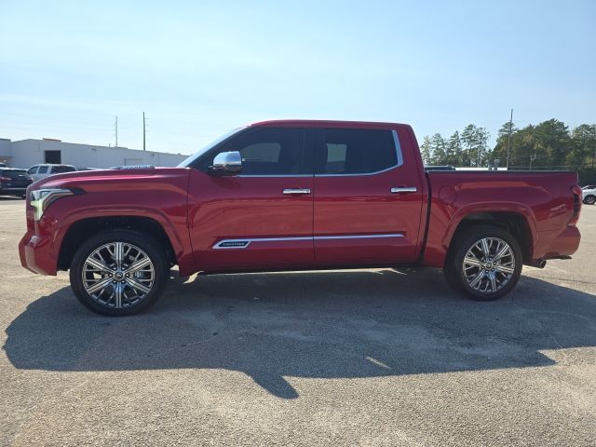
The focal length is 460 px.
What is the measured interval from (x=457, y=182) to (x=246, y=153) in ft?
7.70

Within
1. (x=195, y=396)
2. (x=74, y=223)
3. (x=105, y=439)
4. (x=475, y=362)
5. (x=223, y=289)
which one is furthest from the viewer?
(x=223, y=289)

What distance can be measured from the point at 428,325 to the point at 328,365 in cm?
140

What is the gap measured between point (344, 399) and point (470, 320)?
215cm

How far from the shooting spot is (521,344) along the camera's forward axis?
398cm

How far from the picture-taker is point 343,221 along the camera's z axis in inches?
192

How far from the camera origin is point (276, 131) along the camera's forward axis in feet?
16.3

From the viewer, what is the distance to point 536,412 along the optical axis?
2852 millimetres

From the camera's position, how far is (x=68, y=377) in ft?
10.7

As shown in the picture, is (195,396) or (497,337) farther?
(497,337)

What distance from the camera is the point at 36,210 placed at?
4.52 meters

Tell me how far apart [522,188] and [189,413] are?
4333mm

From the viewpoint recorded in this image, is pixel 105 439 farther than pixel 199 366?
No

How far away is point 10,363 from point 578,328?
4929 millimetres

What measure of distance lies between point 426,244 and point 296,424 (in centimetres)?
298

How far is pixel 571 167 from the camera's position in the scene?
222ft

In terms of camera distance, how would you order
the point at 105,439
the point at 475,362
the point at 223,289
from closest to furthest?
the point at 105,439
the point at 475,362
the point at 223,289

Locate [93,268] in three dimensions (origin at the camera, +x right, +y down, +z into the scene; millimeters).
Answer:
(-1995, 441, 4512)

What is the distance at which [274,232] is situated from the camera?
15.6ft

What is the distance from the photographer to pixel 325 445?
2479 mm

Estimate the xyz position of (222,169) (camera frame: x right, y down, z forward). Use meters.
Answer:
(-0.75, -0.54, 4.56)

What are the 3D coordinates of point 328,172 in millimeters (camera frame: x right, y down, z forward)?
(321, -539, 4906)

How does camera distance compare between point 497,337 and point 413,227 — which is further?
point 413,227
